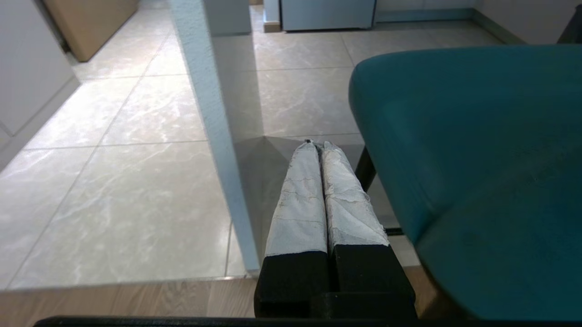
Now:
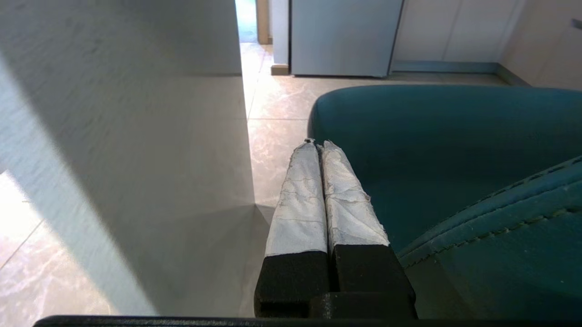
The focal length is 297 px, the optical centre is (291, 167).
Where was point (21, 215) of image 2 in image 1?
[69, 157]
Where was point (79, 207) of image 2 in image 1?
[208, 56]
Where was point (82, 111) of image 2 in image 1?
[212, 0]
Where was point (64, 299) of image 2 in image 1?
[123, 211]
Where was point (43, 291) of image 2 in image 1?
[106, 206]
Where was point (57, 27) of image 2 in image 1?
out of view
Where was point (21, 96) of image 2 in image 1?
out of view
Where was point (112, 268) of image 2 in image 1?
[216, 104]
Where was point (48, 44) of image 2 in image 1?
out of view
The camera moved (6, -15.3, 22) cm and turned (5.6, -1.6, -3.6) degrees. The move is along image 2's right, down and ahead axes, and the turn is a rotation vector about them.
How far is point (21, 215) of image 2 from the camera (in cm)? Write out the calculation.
In image 1: (69, 157)
Lens distortion: small
Corrected for the turn = (69, 157) rotated by (-5.6, 1.6, 3.6) degrees = (82, 173)
Shift in x = 82 - 21 = 61 px
Pixels from centre = 82 - 291 = -209 px
Depth = (focal length · move right - pixels from centre · move ahead) / shift = (297 · 6 - (-209) · 22) / 61 = (1782 - (-4598)) / 61 = 6380 / 61 = 104.6 cm
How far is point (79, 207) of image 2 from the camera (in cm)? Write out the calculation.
In image 1: (208, 56)
Lens distortion: small
Corrected for the turn = (208, 56) rotated by (-5.6, 1.6, 3.6) degrees = (225, 84)
Shift in x = 225 - 79 = 146 px
Pixels from centre = 225 - 291 = -66 px
Depth = (focal length · move right - pixels from centre · move ahead) / shift = (297 · 6 - (-66) · 22) / 146 = (1782 - (-1452)) / 146 = 3234 / 146 = 22.2 cm
